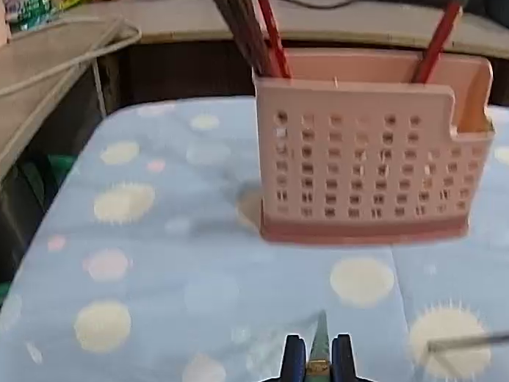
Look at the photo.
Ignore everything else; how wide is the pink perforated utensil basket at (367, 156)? 17.7 cm.
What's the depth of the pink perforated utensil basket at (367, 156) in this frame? 32.3 cm.
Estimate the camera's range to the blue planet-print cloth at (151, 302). 32.4 cm.
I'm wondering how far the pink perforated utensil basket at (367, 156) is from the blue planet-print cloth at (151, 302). 19.5 cm.
